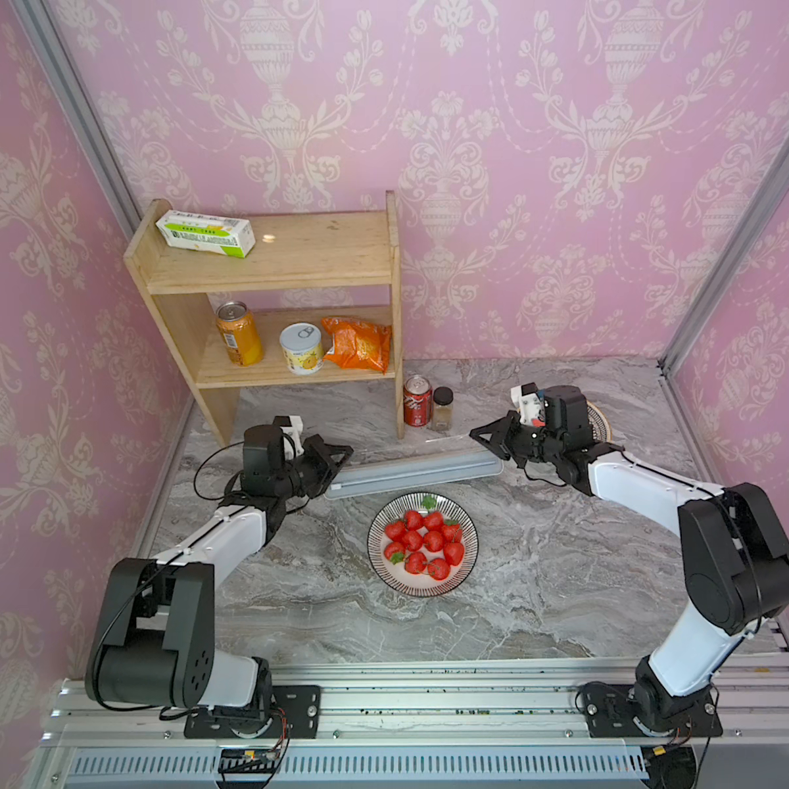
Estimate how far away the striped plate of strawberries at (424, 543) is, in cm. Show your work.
Physical size: about 20.6 cm
Edges: (368, 543), (480, 543)
Size in the image = 480 - 368 = 112 px
Focal length: about 490 px
Distance from the camera = focal length * physical size / size in the image = 490 * 20.6 / 112 = 90.1 cm
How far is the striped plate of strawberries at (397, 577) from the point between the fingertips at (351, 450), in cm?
24.2
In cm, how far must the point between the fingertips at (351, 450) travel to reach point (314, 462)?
10.5
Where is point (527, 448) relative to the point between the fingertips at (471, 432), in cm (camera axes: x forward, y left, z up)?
-10.3, -7.9, -2.0
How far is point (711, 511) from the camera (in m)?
0.494
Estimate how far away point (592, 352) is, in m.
1.248
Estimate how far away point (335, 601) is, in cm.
86.8
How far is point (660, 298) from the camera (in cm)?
111.9
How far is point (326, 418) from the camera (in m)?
1.125
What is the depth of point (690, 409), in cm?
118.9
